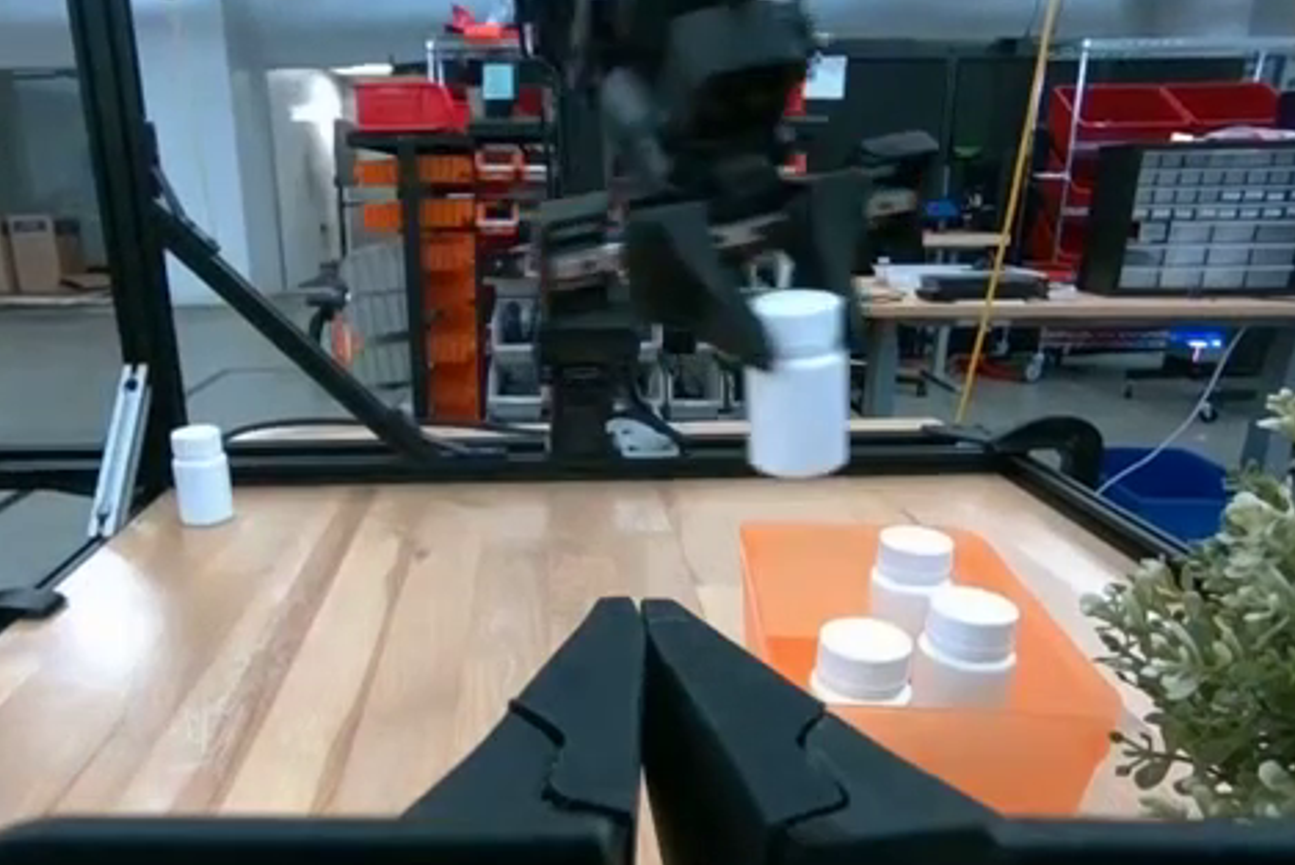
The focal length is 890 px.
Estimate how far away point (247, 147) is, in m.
4.438
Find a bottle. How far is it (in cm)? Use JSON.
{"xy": [200, 460], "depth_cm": 64.4}
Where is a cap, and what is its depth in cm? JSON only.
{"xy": [862, 645], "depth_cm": 34.5}
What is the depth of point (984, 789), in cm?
32.7
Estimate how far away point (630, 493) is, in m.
0.716
